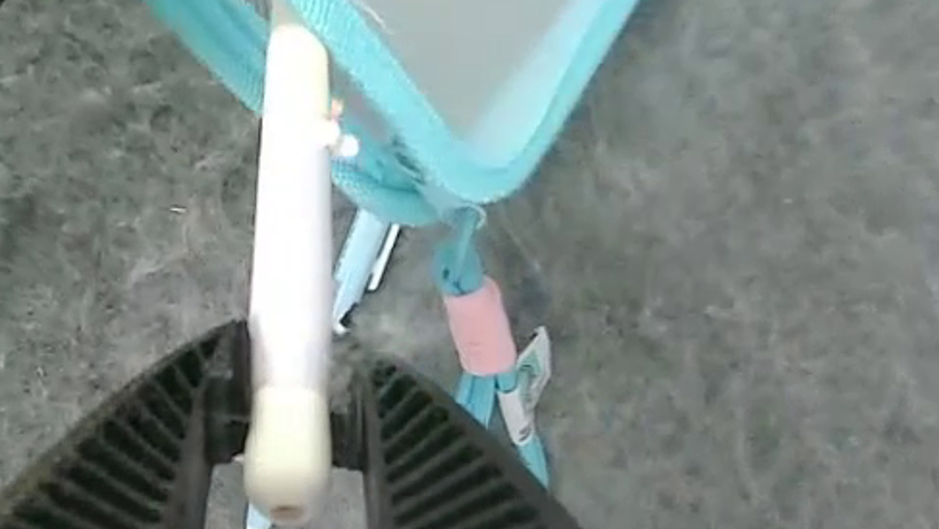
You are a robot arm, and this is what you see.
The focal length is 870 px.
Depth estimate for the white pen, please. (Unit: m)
The depth is 0.147 m.
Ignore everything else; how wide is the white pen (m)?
Around 0.013 m, I'd say.
